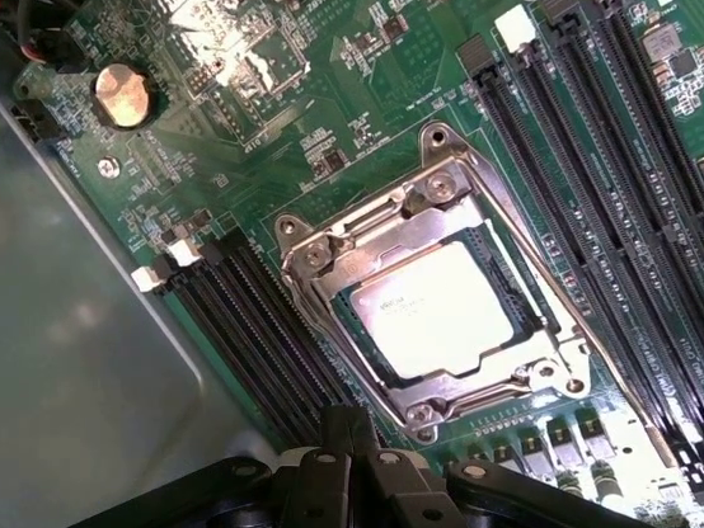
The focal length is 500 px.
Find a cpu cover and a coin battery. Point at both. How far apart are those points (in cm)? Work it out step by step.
Cpu cover: pixel (323, 259), depth ≈ 16.4 cm
Coin battery: pixel (122, 93), depth ≈ 16.3 cm
Offset across the image ≈ 8.5 cm
Depth offset = 16.4 − 16.3 = 0.1 cm
Total distance = √(offset across the image² + depth offset²) = √(8.5² + 0.1²) = 8.5 cm
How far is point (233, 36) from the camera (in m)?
0.151
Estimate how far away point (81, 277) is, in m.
0.174
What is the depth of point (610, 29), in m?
0.121
